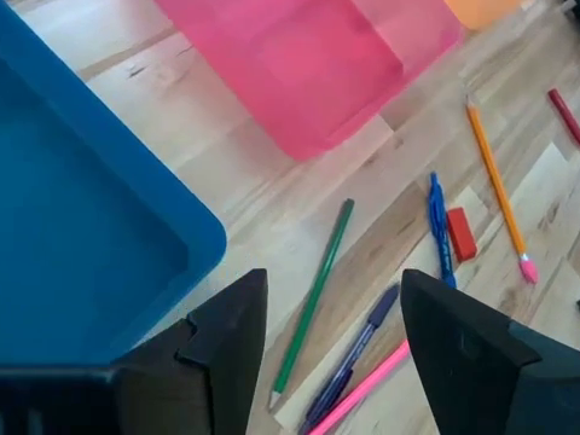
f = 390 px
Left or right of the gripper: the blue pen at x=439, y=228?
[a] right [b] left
a
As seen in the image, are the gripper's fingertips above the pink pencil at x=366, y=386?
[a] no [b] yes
b
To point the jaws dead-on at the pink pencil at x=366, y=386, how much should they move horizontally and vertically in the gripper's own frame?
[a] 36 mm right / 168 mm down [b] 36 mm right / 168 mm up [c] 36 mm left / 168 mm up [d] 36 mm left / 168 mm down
a
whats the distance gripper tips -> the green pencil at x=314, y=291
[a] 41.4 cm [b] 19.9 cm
b
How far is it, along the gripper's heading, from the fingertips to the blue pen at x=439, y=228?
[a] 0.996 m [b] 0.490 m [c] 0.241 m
c
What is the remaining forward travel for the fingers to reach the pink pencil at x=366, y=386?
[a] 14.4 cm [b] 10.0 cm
a
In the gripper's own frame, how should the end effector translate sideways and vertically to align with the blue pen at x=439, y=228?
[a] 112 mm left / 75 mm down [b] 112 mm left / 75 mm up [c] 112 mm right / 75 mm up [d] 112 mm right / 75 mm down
d
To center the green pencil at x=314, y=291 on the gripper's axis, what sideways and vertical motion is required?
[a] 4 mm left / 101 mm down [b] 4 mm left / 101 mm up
a
